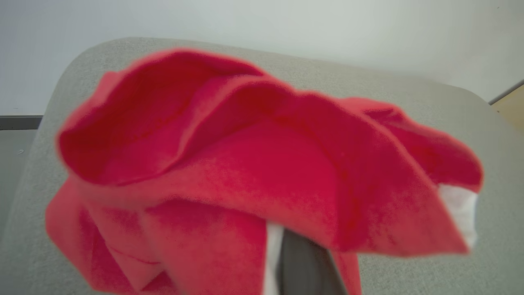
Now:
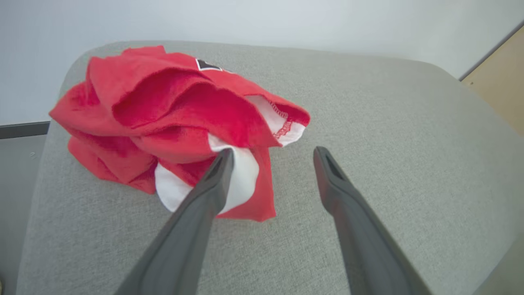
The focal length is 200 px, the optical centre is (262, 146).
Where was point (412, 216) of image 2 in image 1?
out of view
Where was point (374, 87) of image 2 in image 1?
[432, 125]
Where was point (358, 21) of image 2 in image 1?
[408, 39]
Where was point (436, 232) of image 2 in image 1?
out of view
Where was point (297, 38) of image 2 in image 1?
[337, 52]
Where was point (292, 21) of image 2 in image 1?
[336, 31]
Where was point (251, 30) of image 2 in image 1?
[287, 38]
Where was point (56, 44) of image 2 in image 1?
[48, 34]
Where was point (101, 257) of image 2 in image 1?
out of view
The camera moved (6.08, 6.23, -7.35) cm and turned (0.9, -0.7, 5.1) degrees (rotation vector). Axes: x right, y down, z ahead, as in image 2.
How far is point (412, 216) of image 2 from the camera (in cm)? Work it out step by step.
Same point in image 1: out of view, so can't triangulate
Depth ≈ 24.7 cm
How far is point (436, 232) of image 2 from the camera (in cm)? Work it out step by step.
Same point in image 1: out of view, so can't triangulate
Depth ≈ 24.3 cm
